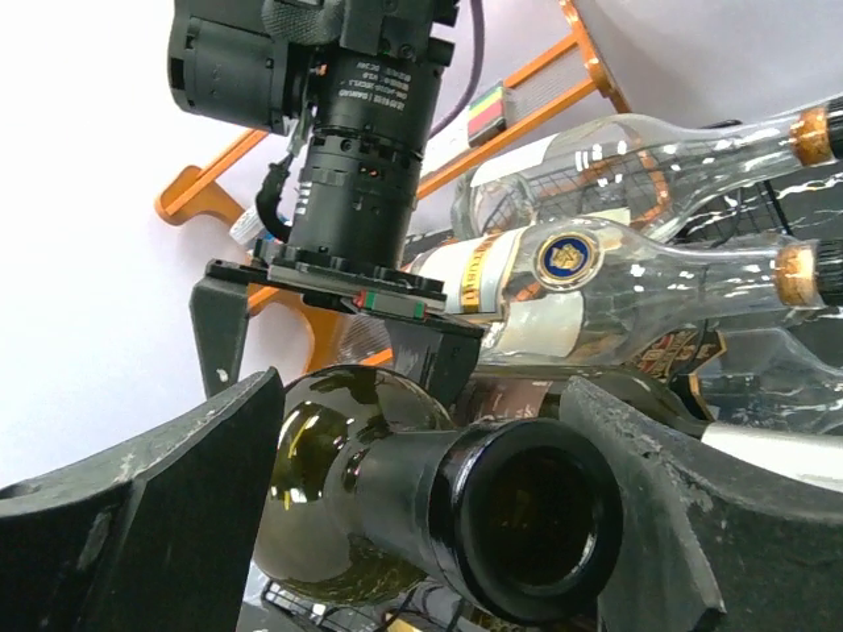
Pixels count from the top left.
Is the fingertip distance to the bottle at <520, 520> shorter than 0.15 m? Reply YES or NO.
YES

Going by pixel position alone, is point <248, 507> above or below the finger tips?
below

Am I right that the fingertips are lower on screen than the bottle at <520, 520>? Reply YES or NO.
NO

